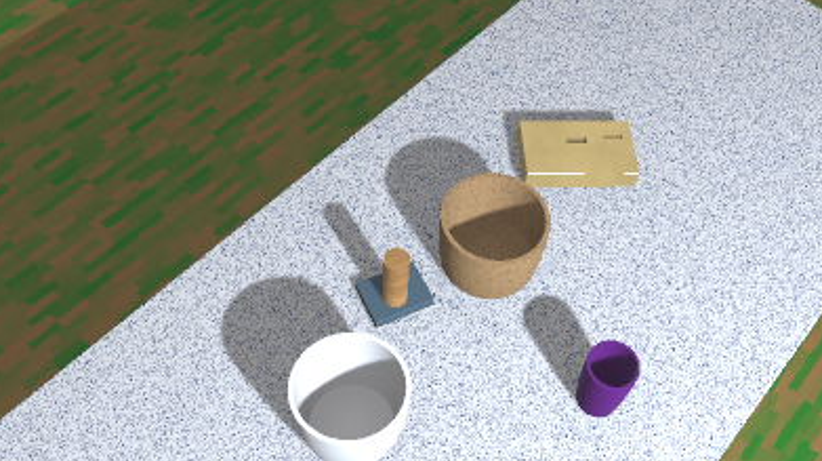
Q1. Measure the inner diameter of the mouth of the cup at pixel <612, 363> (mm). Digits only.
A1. 42

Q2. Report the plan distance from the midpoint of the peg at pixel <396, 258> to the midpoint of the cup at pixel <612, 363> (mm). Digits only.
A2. 215

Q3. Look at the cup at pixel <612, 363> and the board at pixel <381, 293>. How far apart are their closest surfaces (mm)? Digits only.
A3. 159

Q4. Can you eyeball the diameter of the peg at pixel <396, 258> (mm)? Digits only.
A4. 24

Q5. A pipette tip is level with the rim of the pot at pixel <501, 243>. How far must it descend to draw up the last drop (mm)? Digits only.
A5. 66

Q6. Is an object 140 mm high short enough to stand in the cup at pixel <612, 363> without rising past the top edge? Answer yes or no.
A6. no

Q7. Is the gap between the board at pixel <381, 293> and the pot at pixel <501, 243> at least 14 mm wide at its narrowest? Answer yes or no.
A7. yes

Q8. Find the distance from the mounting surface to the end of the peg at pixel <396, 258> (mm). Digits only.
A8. 69

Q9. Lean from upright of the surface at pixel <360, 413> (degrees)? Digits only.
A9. 90

